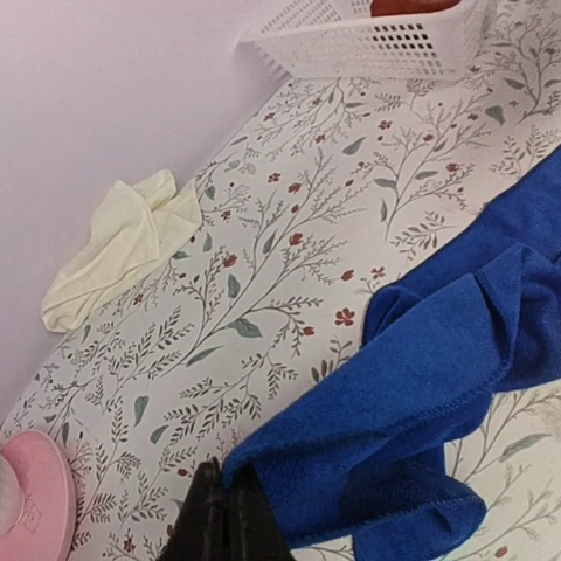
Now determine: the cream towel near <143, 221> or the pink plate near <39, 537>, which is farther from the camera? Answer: cream towel
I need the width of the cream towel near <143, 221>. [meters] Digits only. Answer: 0.091
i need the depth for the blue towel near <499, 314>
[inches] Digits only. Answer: 7.5
